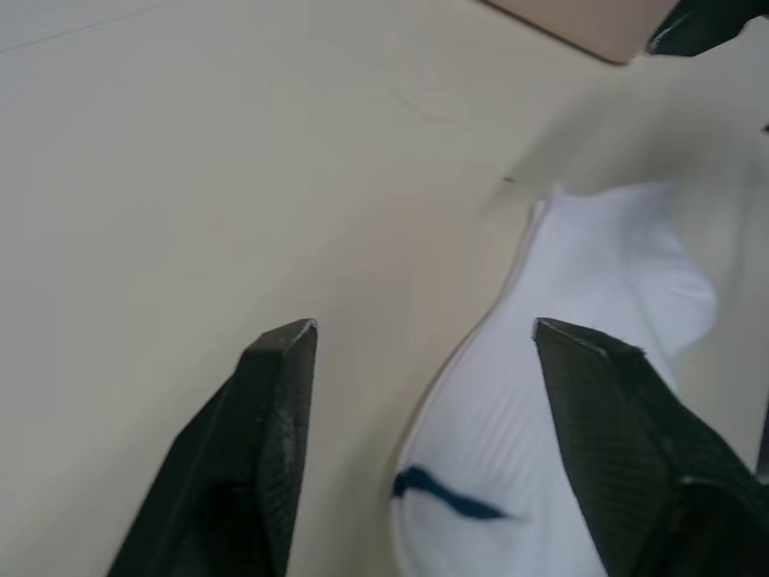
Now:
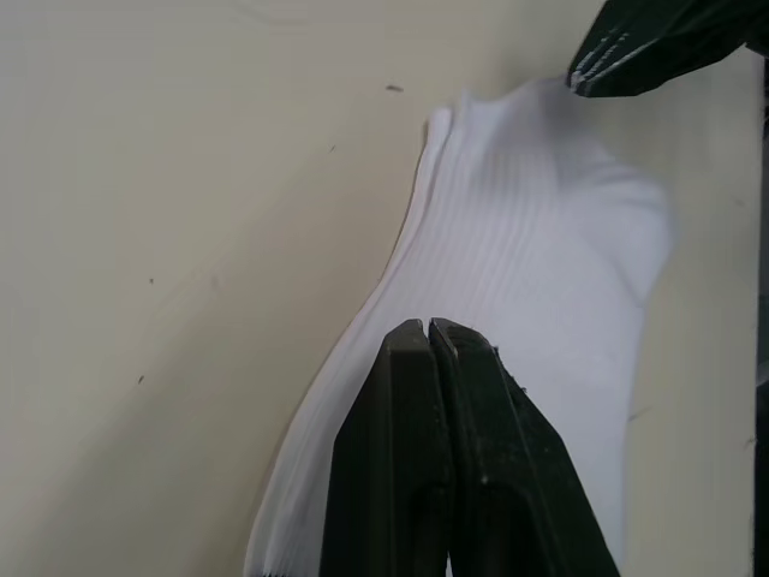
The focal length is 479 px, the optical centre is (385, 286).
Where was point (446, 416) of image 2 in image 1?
on the gripper
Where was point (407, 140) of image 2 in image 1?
[517, 217]
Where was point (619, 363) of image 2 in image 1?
hidden
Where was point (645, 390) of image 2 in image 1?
hidden
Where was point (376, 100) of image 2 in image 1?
[498, 184]
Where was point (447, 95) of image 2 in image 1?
[549, 189]
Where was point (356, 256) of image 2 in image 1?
[476, 291]
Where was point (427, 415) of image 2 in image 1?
on the gripper
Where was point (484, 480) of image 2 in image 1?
on the gripper
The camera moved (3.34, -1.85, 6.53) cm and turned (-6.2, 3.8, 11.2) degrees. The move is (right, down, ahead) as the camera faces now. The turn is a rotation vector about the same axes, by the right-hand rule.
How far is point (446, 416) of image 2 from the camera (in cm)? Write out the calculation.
Match in image 1: it moves with the camera, so can't triangulate
Depth: about 6.7 cm
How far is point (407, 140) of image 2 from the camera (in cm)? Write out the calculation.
Match in image 1: (517, 217)
Lens distortion: small
With the camera's turn undone = (517, 217) rotated by (6.2, -3.8, -11.2) degrees = (465, 143)
Disparity in x = 465 - 407 = 58 px
Pixels from centre = 465 - 385 = 80 px
Depth = (focal length * move right - pixels from centre * move ahead) / disparity = (479 * 3.34 - 80 * 6.53) / 58 = (1599.86 - 522.4) / 58 = 1077.46 / 58 = 18.6 cm
